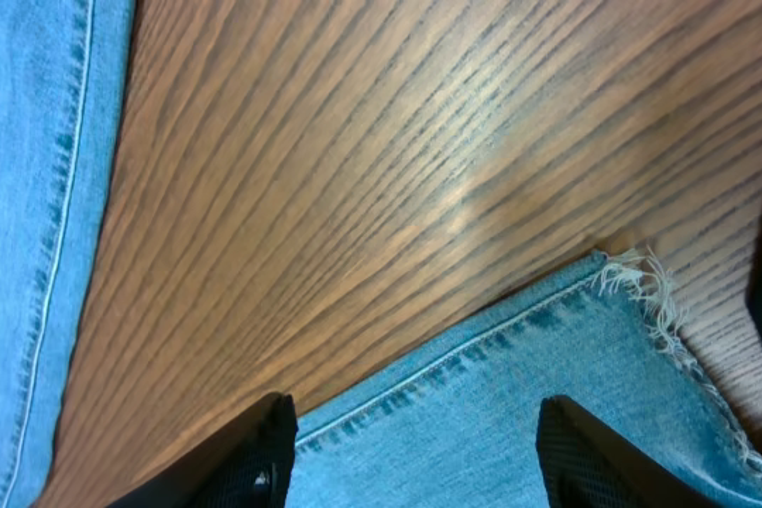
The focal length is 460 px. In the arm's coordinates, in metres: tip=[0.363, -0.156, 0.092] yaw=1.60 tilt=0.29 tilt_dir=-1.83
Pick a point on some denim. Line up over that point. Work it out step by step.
Denim: pixel (47, 47)
Spot straight below the gripper: (485, 257)
Error right in the image ≈ -0.216 m
Error up in the image ≈ 0.083 m
Image right, in the arm's axes = (cos(yaw), sin(yaw)) = (cos(1.60), sin(1.60)) = (-0.029, 1.000)
Image up, in the arm's axes = (-sin(yaw), cos(yaw)) = (-1.000, -0.029)
Move = error right * image right + error up * image up = -0.216 * (-0.029, 1.000) + 0.083 * (-1.000, -0.029) = (-0.077, -0.218) m
Goal = tip + move = (0.363, -0.156) + (-0.077, -0.218) = (0.286, -0.374) m
Length of the move = sqrt((-0.077)^2 + (-0.218)^2) = 0.231 m
Lined up already (within 0.02 m)? 0.231 >= 0.02, so no
